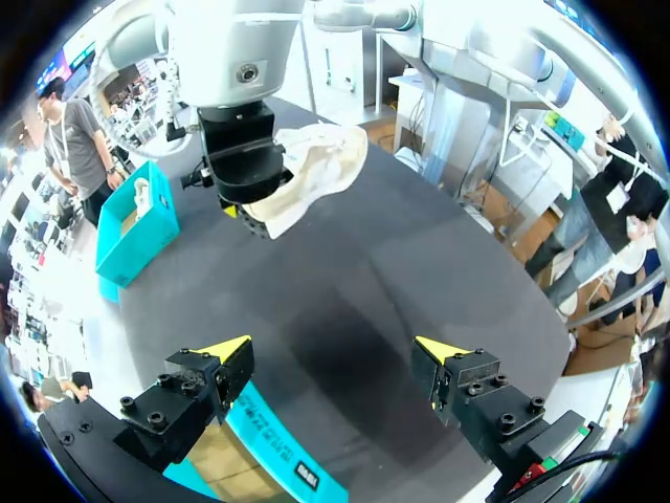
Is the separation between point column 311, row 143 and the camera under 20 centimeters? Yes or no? no
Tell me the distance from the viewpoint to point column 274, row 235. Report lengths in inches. Looks like 13.6 inches.
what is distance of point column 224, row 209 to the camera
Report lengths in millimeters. Maybe 291 millimeters.
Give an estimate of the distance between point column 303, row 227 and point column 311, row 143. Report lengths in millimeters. That's roughly 236 millimeters.
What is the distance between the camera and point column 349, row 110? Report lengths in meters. Looks like 1.987 meters.
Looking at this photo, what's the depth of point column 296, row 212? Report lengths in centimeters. That's 35.1 centimeters.
